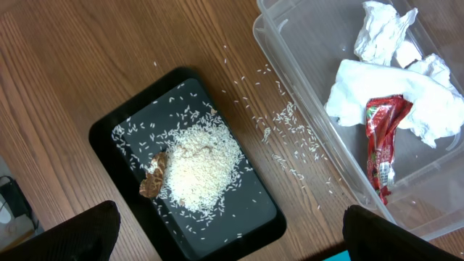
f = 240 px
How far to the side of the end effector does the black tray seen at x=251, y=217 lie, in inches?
right by 1.1
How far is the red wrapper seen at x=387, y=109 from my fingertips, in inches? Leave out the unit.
11.3
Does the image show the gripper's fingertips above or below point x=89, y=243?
above
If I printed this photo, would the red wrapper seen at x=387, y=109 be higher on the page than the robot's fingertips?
yes
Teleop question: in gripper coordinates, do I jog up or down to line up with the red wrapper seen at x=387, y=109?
down
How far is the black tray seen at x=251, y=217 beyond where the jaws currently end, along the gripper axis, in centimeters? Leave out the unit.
19.5
